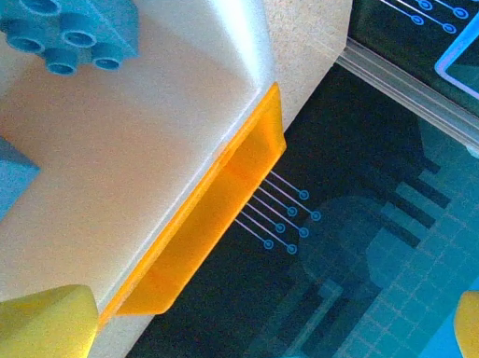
Question: From fingertips to the blue lego seen at x=60, y=6, what's the distance?
Answer: The fingertips are 0.094 meters from the blue lego seen at x=60, y=6.

